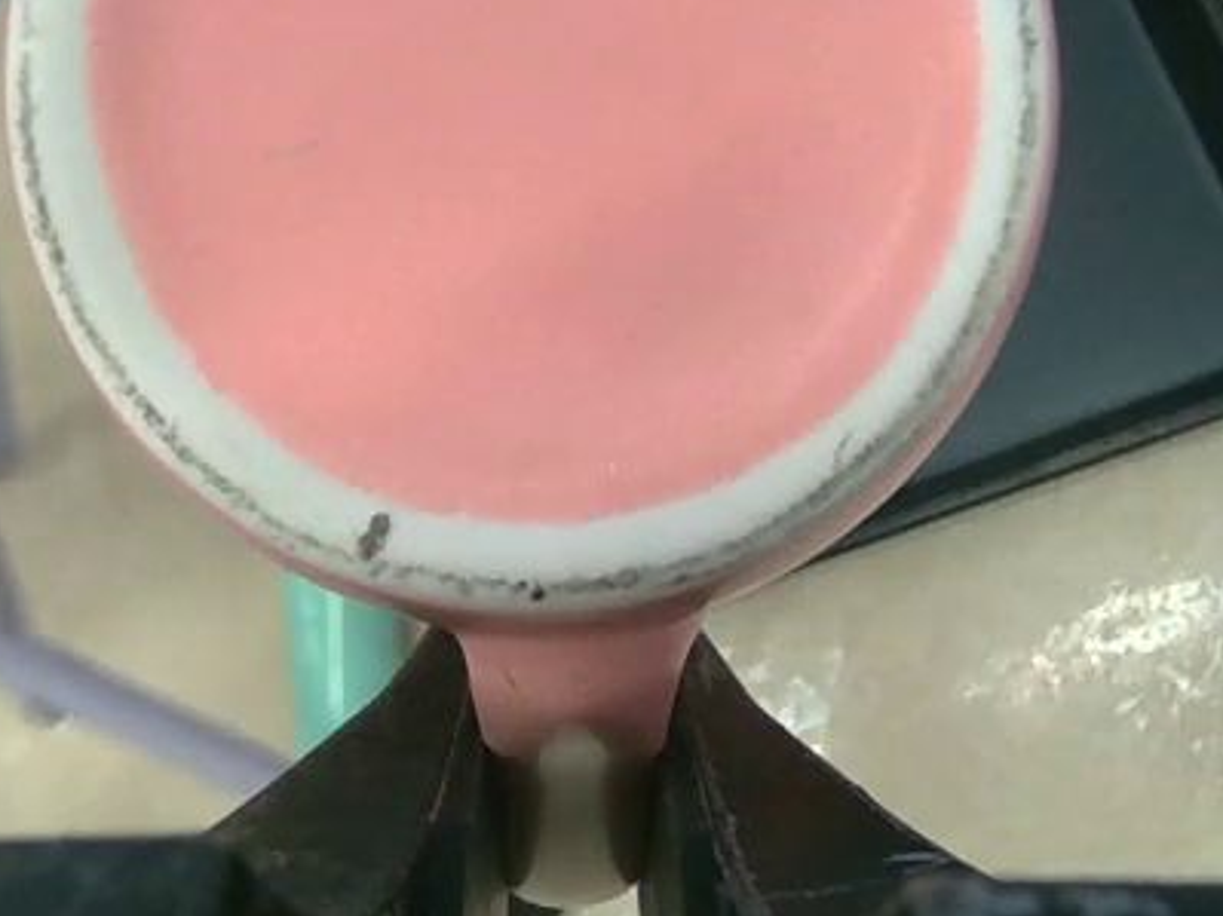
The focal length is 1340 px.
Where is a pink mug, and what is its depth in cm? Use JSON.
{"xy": [531, 78], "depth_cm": 7.5}
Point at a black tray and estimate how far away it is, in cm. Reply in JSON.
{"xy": [1190, 268], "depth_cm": 37.7}
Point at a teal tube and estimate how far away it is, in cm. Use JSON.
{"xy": [350, 638], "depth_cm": 38.4}
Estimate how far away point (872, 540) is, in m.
0.384
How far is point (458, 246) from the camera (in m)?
0.074
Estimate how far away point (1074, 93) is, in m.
0.396
